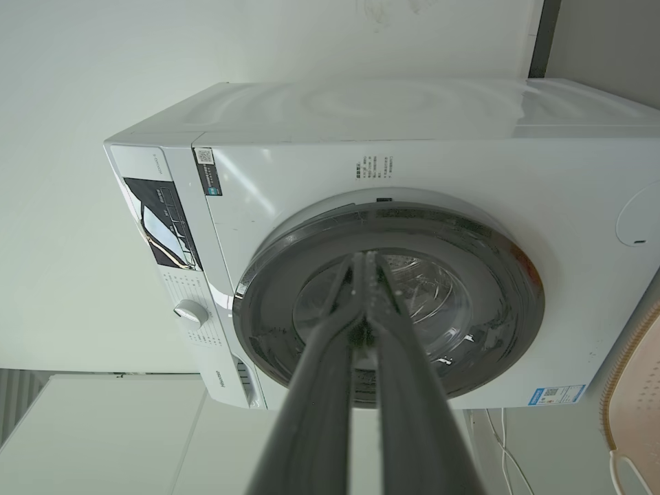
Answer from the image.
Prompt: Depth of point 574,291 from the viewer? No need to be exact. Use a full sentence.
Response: Point 574,291 sits 21 in from the camera.

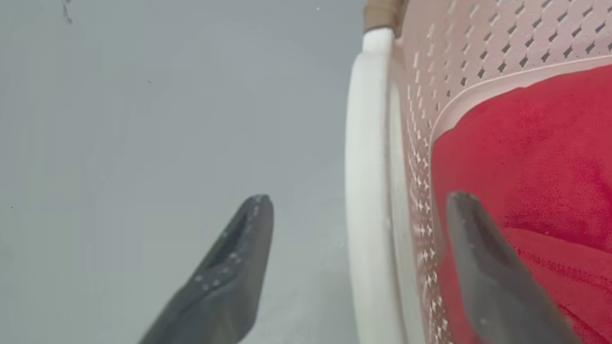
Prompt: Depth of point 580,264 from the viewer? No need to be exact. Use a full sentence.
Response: Point 580,264 sits 7 in from the camera.

